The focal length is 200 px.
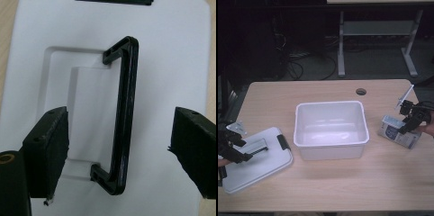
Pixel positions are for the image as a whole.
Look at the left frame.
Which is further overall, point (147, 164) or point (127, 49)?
point (147, 164)

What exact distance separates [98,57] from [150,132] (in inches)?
3.07

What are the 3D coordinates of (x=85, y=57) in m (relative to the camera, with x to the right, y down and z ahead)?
(-0.020, -0.045, 0.171)

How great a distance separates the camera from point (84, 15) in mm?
171

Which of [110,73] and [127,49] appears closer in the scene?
[127,49]

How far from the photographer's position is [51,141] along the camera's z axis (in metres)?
0.076

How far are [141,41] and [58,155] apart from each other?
0.126 metres

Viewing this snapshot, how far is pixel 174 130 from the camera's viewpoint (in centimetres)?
10.4

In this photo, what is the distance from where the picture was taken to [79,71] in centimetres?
17.0

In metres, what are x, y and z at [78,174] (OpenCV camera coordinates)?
(-0.025, 0.056, 0.164)

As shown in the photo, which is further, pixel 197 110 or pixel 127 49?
pixel 197 110

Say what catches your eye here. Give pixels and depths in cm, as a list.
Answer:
- black handle (122, 117): 12.4 cm

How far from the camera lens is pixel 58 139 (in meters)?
0.085

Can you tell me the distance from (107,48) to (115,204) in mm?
132

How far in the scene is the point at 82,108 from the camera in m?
0.167

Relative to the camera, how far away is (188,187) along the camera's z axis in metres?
0.161

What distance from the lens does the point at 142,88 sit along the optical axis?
167 millimetres

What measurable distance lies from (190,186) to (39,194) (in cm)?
13.2
